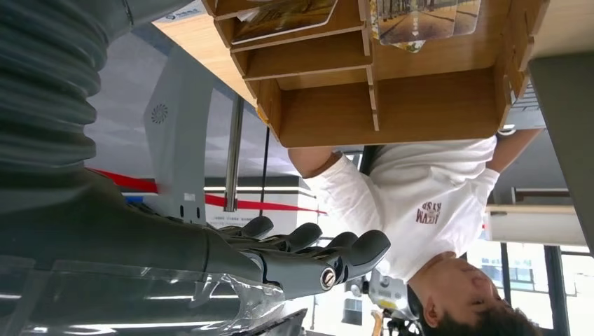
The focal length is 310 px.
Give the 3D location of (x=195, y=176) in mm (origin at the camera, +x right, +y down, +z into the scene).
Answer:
(-451, 46, 1398)

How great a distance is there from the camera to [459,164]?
32.28 inches

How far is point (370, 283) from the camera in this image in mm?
1819

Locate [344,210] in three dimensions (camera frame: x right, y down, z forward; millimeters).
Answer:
(121, 111, 794)

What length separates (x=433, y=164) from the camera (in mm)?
825

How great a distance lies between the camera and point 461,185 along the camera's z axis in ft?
2.734

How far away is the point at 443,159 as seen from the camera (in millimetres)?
819

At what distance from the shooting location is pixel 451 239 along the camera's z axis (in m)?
0.839

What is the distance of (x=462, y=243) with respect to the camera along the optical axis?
2.823 feet

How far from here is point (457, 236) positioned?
0.847 meters

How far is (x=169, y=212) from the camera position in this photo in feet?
4.174

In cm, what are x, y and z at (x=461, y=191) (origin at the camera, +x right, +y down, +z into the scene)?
(44.2, 6.8, 84.1)
